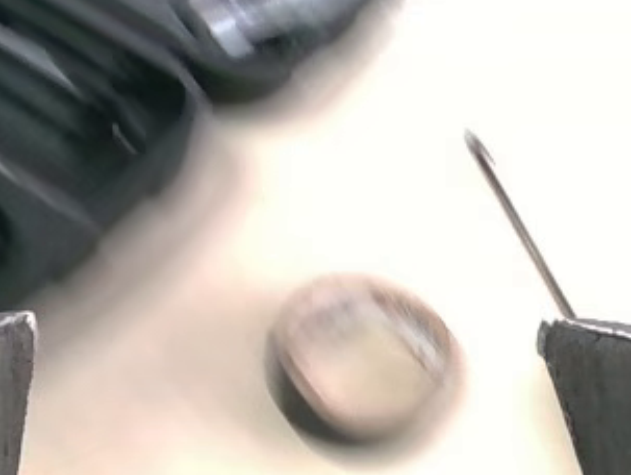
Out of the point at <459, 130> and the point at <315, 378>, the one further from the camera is the point at <459, 130>.
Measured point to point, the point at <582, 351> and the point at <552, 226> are 20.7 centimetres apart.
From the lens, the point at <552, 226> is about 29.8 centimetres away.
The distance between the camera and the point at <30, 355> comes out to 10.1 centimetres.
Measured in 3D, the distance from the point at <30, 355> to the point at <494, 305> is 19.6 centimetres.
